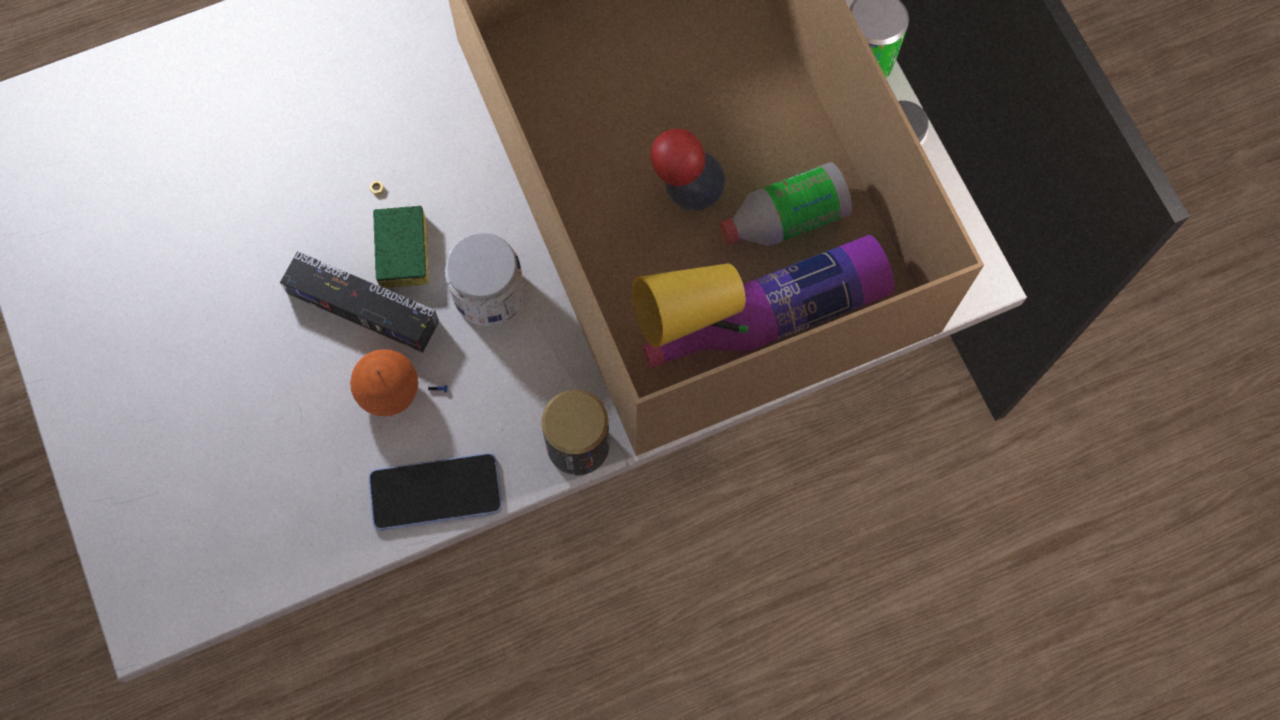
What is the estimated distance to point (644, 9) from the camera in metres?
1.86

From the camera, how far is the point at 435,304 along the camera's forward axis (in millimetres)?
1741

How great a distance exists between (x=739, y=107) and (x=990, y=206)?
1.727 ft

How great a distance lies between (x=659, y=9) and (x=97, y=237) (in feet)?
2.50

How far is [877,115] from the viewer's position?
164.8cm

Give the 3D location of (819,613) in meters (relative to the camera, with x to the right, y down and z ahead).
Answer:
(0.299, 0.422, 2.389)

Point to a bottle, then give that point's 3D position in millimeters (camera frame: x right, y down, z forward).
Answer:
[790,207], at (179, -181, 1706)

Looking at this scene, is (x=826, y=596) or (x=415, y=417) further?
(x=826, y=596)

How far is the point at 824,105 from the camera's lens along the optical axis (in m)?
1.82

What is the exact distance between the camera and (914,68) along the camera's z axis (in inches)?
87.45

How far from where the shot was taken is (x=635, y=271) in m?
1.75

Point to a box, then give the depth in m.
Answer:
(360, 301), 1.698 m

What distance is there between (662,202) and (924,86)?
63.7 cm

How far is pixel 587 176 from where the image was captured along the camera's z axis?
1.79 m

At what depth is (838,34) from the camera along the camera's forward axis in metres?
1.67

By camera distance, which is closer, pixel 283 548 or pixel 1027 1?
pixel 283 548

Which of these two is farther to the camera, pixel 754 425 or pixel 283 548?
pixel 754 425

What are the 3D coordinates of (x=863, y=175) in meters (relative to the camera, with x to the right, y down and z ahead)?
(0.276, -0.228, 1.775)

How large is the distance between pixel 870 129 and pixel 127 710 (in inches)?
60.30
